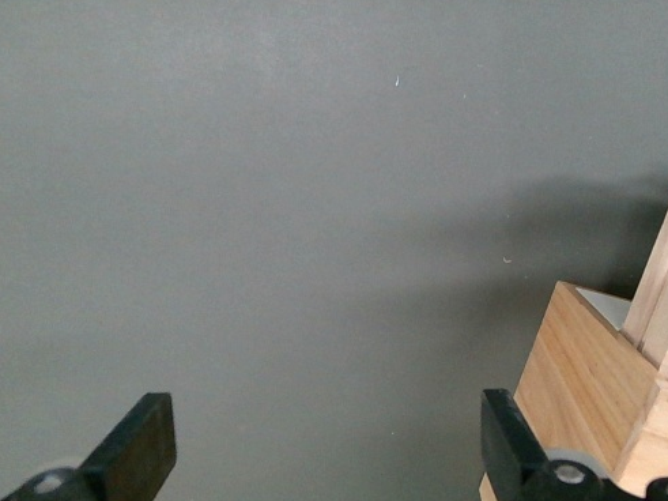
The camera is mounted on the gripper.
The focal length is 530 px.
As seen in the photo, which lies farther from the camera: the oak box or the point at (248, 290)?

point at (248, 290)

